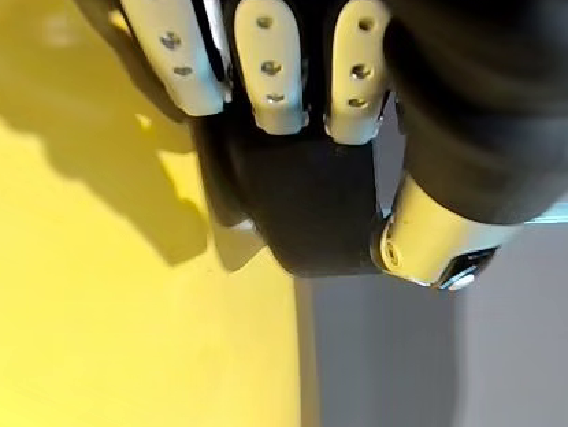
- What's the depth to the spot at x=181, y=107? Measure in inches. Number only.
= 3.7
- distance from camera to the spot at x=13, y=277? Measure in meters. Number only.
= 0.108
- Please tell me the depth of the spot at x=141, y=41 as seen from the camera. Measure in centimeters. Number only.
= 7.9
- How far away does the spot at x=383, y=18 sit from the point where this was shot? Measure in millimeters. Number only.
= 69
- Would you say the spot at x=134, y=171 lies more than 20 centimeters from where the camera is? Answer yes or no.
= No
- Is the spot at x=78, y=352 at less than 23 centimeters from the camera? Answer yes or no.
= Yes
